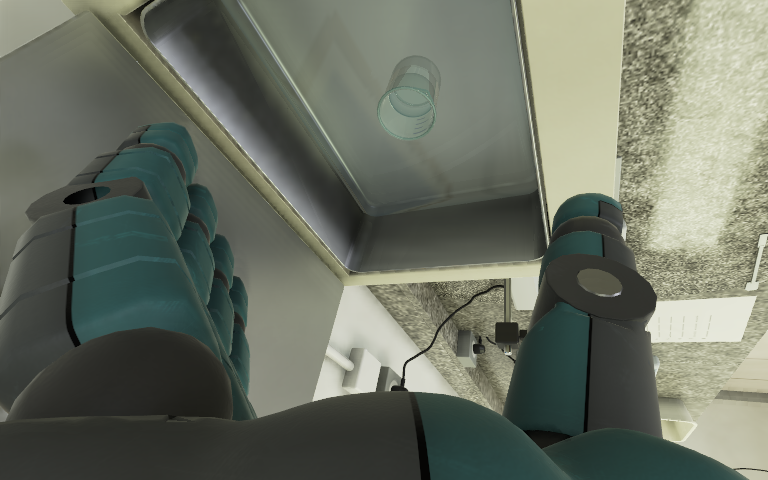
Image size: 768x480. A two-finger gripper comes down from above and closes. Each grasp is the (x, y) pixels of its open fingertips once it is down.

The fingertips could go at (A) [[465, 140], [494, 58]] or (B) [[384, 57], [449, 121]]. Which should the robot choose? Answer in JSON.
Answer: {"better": "B", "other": "misses"}

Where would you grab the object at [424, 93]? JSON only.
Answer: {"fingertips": [[373, 85], [449, 108]]}

